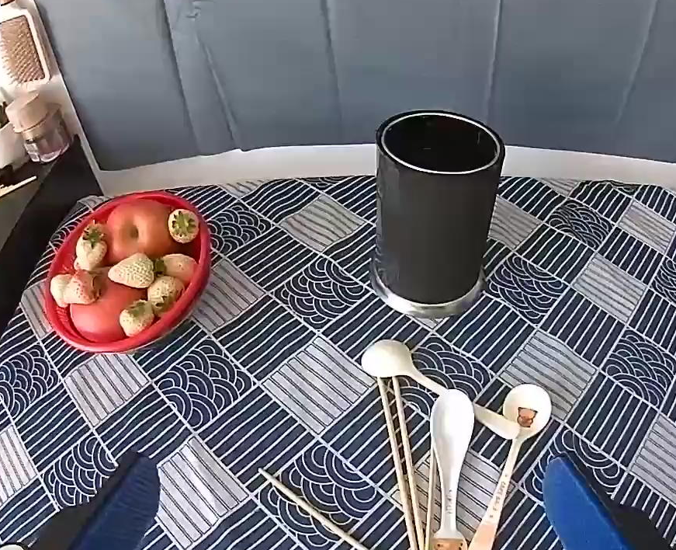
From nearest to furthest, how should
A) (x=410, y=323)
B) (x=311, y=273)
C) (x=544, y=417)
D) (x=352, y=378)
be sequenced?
(x=544, y=417)
(x=352, y=378)
(x=410, y=323)
(x=311, y=273)

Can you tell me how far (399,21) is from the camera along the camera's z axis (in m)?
0.509

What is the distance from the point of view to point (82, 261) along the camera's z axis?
403 mm

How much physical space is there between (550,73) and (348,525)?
1.861 ft

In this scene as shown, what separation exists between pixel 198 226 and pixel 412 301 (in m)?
0.214

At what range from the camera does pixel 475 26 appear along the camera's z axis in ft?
1.658

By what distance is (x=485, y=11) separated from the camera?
0.488m

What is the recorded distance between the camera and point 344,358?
16.79 inches

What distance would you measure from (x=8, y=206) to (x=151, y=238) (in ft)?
0.993

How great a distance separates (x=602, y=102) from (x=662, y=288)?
272 millimetres

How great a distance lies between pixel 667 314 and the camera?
1.433 feet

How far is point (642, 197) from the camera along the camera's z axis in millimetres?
560

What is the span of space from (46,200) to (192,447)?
42.0 cm

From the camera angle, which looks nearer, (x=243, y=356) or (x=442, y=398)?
(x=442, y=398)

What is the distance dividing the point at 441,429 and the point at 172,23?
21.48 inches

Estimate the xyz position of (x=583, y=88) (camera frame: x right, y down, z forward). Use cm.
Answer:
(32.4, -25.8, 54.7)

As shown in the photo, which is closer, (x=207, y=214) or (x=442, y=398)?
(x=442, y=398)

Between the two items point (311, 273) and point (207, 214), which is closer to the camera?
point (311, 273)

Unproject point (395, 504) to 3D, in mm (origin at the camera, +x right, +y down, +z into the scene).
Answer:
(44, 174, 333)

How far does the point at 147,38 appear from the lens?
0.525 meters

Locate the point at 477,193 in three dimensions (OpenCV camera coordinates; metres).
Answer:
(0.109, -0.065, 0.360)

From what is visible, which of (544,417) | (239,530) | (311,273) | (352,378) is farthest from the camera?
(311,273)

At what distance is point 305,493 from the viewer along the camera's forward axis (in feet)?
1.126
